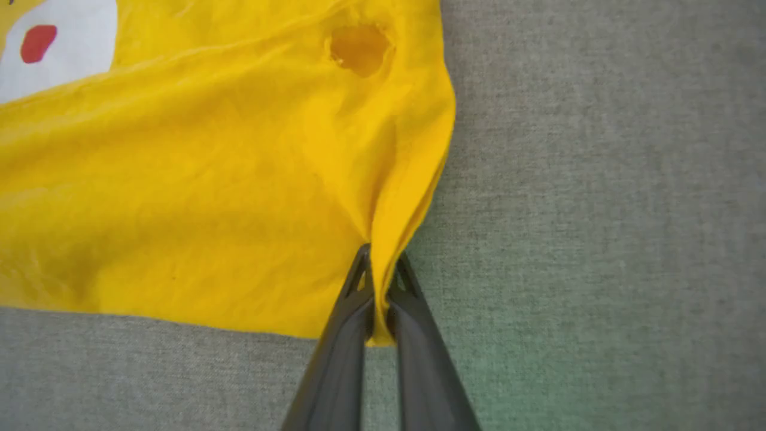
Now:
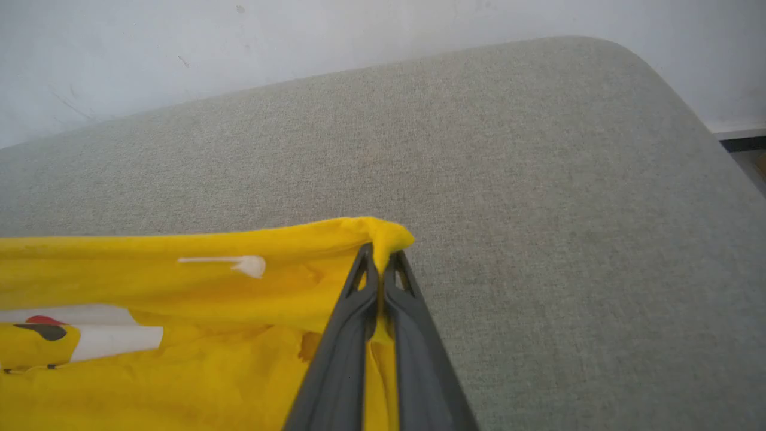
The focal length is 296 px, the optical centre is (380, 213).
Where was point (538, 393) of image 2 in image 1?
[634, 277]
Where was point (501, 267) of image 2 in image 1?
[601, 90]
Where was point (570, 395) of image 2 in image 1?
[678, 282]
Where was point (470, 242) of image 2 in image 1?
[552, 48]
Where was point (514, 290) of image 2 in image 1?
[619, 128]
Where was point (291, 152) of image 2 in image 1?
out of view
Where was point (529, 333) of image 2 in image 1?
[634, 193]
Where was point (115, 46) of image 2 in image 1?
out of view
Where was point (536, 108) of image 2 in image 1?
out of view
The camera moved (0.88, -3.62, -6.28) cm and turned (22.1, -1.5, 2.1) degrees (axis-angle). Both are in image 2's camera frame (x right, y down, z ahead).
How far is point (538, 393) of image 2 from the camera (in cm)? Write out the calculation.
Match in image 1: (634, 277)
Lens distortion: too large to triangulate
Depth by eye ≈ 13.9 cm
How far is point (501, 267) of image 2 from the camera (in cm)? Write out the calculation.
Match in image 1: (601, 90)
Lens distortion: small
With the camera's turn undone = (601, 90) rotated by (-22.1, 1.5, -2.1) degrees = (592, 202)
Shift in x = 592 - 501 = 91 px
Pixels from centre = 592 - 380 = 212 px
Depth = (focal length * move right - pixels from centre * move ahead) / shift = (296 * 0.88 - 212 * (-6.28)) / 91 = (260.48 - (-1331.36)) / 91 = 1591.84 / 91 = 17.5 cm
